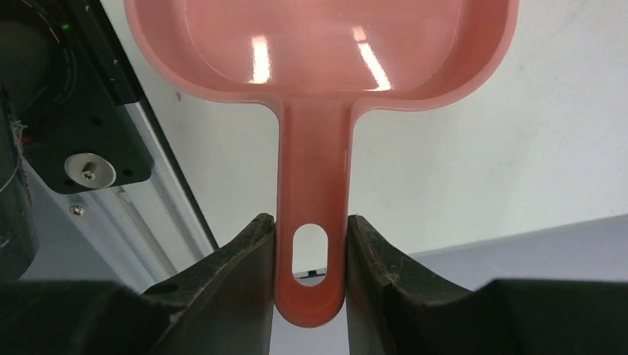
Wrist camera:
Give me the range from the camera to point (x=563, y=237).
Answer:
It's roughly 0.354 meters from the lens.
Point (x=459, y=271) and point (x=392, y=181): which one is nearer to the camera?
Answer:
Pretty sure it's point (x=392, y=181).
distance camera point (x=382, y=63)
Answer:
The depth is 0.151 meters.
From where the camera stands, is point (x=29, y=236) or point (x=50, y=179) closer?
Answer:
Looks like point (x=29, y=236).
